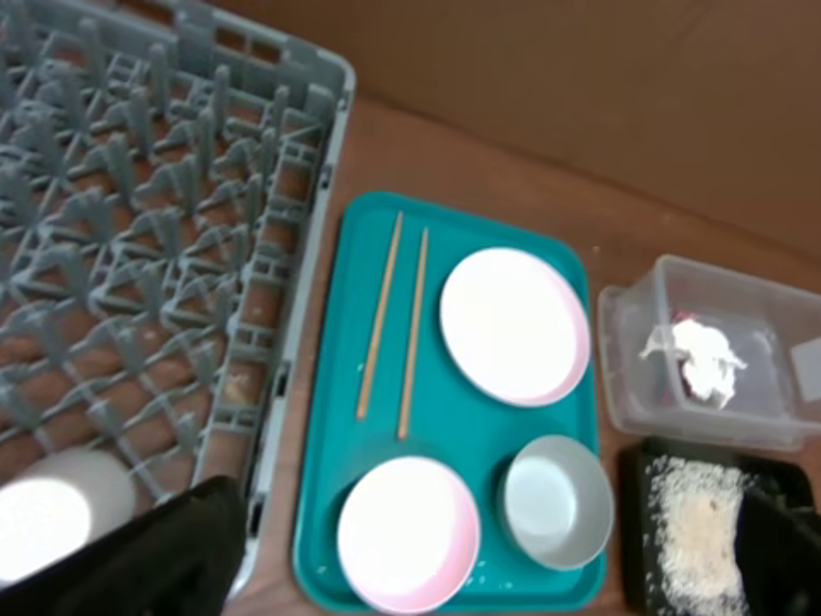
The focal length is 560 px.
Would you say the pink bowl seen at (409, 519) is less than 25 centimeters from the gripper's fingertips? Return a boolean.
false
